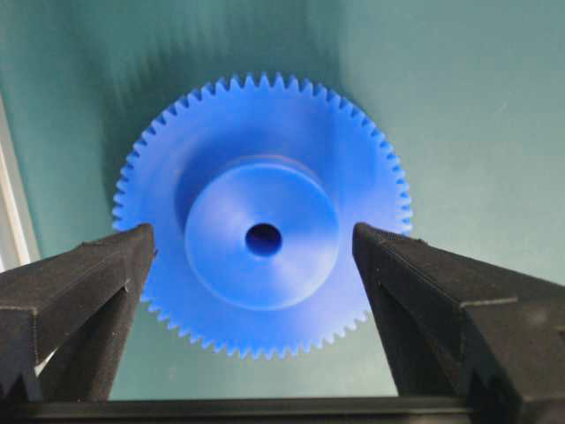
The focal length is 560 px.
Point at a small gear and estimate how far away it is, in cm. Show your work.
Position in the image: (253, 177)
Opposite edges: (194, 342), (322, 85)
Size in the image = sqrt((322 - 194)^2 + (342 - 85)^2) = 287 px
Actual size: about 10.8 cm
Depth = focal length * actual size / size in the image = 560 * 10.8 / 287 = 21.1 cm
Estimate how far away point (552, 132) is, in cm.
21.2
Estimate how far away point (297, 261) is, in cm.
20.2
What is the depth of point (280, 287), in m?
0.203
